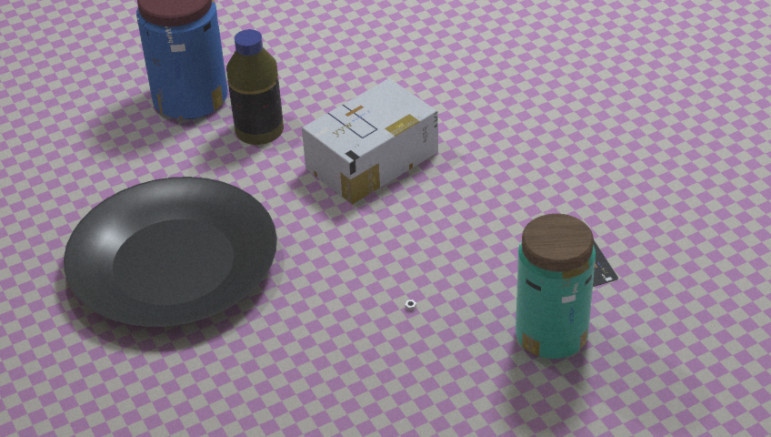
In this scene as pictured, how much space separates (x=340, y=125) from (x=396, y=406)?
0.35m

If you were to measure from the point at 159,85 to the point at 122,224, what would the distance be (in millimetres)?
192

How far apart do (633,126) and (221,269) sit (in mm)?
499

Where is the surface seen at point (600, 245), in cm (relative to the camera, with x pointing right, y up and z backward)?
(22.3, -2.8, -152.9)

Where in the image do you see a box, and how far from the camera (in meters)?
(370, 140), 1.571 meters

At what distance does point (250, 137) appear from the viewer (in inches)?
65.37

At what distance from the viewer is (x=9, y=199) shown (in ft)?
5.29

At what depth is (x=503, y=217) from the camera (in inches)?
61.61

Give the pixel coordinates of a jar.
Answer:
(555, 286)

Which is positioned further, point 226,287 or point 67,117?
point 67,117

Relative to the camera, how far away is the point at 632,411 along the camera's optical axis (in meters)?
1.37

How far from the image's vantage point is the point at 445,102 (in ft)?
5.61

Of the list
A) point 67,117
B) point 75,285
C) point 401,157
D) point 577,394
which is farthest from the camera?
point 67,117

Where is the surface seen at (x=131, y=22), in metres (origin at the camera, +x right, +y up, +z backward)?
(-0.319, 0.246, -1.847)

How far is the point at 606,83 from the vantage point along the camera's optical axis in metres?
1.72

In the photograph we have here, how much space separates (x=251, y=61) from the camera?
5.248 feet

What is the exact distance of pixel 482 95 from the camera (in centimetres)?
171.6

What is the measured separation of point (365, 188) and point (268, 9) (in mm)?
376

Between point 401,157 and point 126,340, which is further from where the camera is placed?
point 401,157
